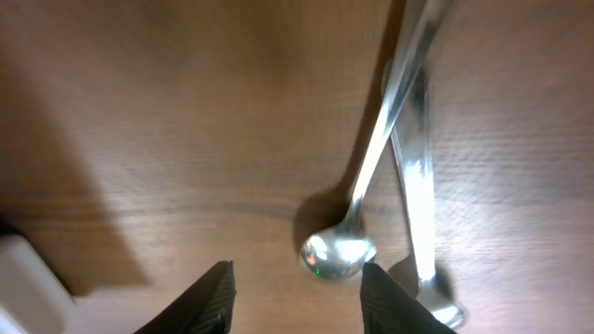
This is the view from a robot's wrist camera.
What's the distance from the claw tips to the spoon bowl at x=336, y=257? Answer: The gap between the jaw tips and the spoon bowl at x=336, y=257 is about 98 mm.
